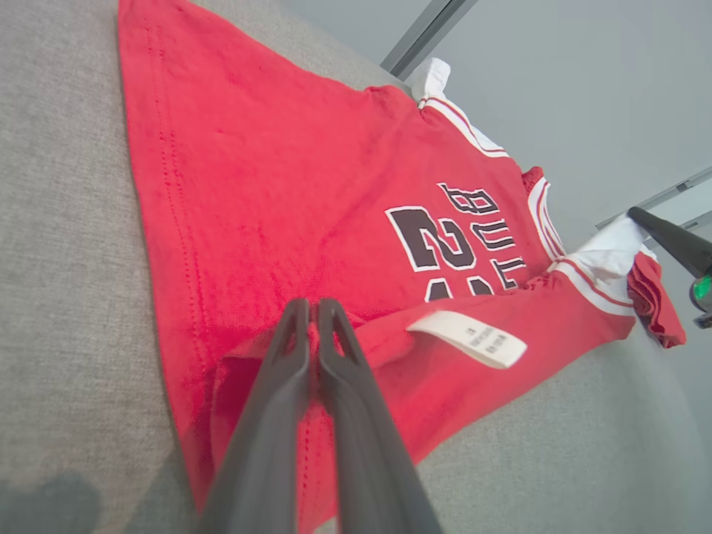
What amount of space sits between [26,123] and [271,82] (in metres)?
0.124

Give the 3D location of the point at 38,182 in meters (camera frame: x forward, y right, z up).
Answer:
(0.112, -0.106, 0.029)

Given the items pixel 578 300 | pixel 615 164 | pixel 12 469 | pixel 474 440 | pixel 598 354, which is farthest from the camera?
pixel 615 164

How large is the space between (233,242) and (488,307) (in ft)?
0.508

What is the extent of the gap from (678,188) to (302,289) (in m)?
1.451

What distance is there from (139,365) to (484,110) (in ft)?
2.851

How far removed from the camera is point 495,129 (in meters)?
0.866

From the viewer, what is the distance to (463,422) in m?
0.190

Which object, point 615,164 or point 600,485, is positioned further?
point 615,164

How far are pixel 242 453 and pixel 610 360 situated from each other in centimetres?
40.6

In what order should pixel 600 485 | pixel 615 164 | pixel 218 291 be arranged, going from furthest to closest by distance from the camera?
pixel 615 164 → pixel 600 485 → pixel 218 291

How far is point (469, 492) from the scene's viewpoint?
0.182 m

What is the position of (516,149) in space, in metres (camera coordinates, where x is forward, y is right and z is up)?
(0.936, 0.388, 0.284)

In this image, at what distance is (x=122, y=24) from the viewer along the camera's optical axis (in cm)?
15.7

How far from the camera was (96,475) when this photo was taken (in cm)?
9.2

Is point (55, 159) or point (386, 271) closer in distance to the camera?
point (55, 159)

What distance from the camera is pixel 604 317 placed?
0.341m

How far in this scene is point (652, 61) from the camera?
77.1 centimetres

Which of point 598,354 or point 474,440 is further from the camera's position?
point 598,354

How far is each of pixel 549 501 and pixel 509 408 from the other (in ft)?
0.203

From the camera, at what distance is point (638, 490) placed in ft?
1.001

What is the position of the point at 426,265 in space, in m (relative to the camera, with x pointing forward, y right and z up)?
(0.223, 0.042, 0.000)

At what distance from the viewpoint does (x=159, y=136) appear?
5.72 inches
